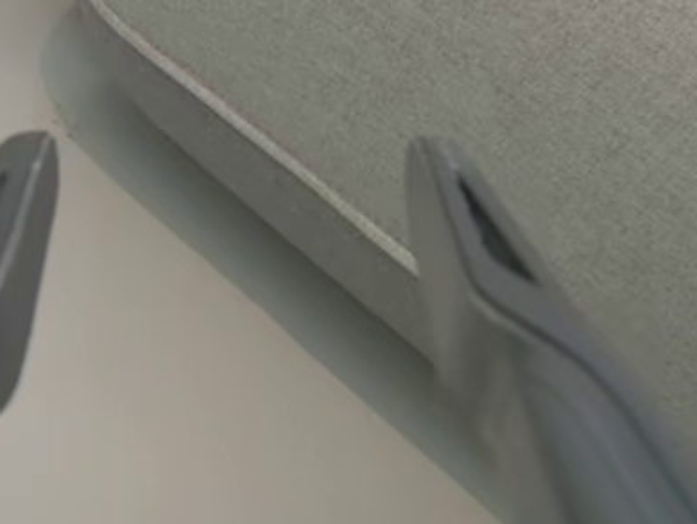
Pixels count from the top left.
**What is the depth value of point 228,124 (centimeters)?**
44.2 cm.

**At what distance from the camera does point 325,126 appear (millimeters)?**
407 mm.

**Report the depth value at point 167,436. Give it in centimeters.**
45.4 cm.

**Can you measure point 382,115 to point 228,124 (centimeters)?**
9.4 cm.

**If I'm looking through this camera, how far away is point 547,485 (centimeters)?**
7.5 cm.

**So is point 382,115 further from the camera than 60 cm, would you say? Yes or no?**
No.

